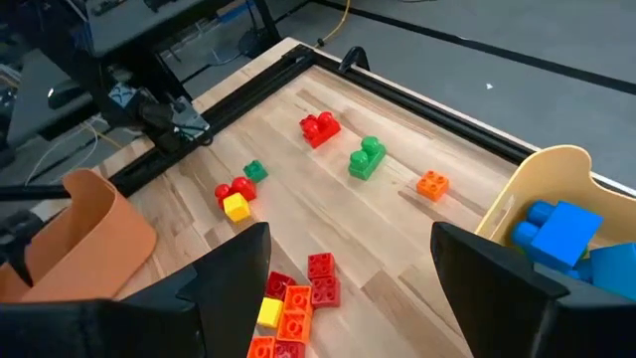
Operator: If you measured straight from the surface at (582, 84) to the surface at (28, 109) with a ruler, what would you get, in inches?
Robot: Approx. 91.7 inches
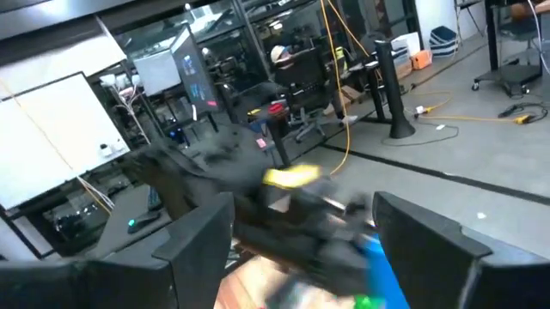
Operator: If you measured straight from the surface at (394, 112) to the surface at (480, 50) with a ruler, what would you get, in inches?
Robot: Approx. 114.9 inches
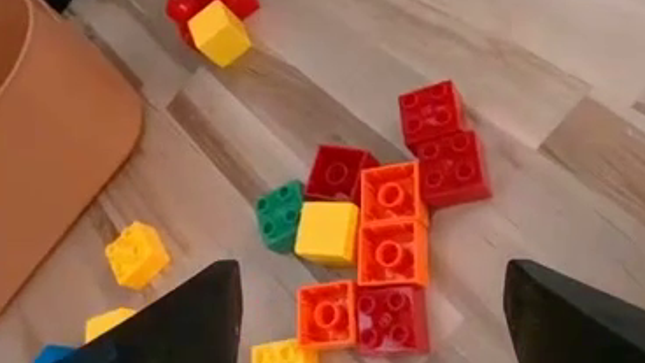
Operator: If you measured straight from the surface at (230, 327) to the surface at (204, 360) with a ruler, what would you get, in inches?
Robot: Approx. 0.6 inches
